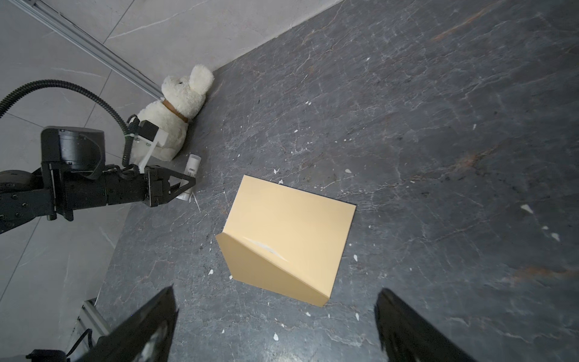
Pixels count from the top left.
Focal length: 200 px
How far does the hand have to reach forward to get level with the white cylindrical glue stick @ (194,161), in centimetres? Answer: 38.5 cm.
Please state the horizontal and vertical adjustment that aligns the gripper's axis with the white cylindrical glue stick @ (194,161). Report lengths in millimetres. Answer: Left by 189 mm / down by 88 mm.
